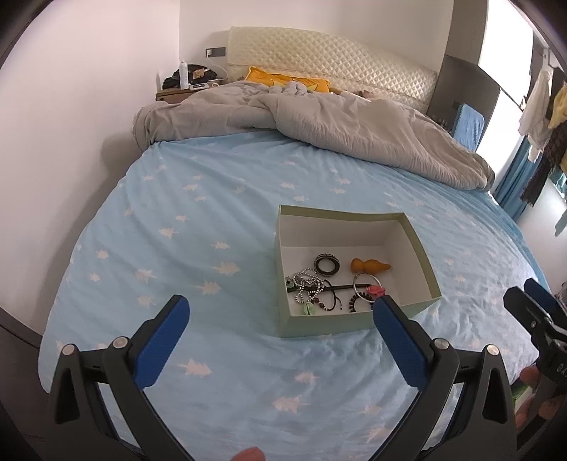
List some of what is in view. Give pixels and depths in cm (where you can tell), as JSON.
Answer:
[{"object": "orange gourd pendant", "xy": [369, 266], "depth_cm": 38.3}, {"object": "crumpled grey duvet", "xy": [319, 124], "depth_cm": 65.7}, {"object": "dark ring bangle", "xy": [327, 265]}, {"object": "pink flower", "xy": [377, 290], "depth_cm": 35.9}, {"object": "pale green open box", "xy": [315, 325], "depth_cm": 25.7}, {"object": "yellow pillow", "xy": [284, 80]}]

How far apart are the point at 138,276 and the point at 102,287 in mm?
87

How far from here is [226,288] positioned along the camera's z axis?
0.350m

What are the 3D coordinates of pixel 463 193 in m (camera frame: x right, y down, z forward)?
(0.773, -0.171, 0.666)

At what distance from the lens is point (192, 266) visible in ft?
1.211

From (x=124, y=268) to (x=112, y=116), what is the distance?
3.369 feet

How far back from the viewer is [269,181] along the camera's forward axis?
0.551 m

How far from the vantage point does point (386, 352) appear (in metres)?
0.293

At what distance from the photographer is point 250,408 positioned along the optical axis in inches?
8.87

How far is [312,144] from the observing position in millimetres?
714

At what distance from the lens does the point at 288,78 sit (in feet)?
4.121

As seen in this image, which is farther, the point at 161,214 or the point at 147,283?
the point at 161,214

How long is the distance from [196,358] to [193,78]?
174.6 cm

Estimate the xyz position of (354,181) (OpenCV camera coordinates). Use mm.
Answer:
(217, -153, 600)

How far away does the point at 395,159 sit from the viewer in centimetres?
65.4

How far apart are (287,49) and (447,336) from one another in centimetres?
180.7

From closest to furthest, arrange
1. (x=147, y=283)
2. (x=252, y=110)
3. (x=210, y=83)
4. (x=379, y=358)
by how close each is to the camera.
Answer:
1. (x=379, y=358)
2. (x=147, y=283)
3. (x=252, y=110)
4. (x=210, y=83)

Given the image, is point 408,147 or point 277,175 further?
point 408,147
